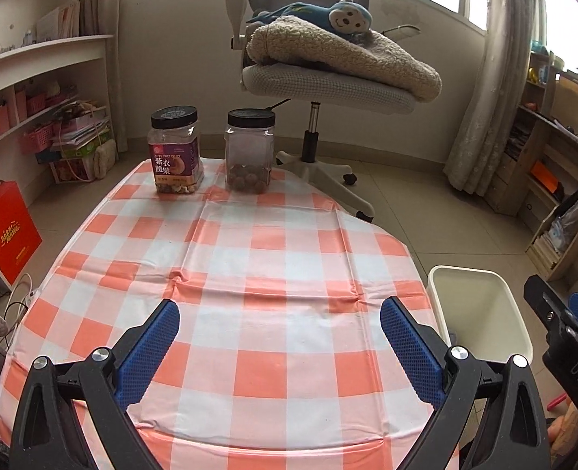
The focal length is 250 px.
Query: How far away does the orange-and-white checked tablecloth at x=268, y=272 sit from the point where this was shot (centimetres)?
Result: 35.4 centimetres from the camera.
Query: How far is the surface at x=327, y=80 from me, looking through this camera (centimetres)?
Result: Approximately 47.1 centimetres.
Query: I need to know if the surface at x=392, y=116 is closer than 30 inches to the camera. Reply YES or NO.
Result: NO.
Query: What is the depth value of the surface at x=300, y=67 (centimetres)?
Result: 47.9 centimetres.
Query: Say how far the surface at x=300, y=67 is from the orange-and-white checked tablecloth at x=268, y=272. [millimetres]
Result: Roughly 454 millimetres in a straight line.
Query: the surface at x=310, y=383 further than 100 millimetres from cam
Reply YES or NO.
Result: YES.
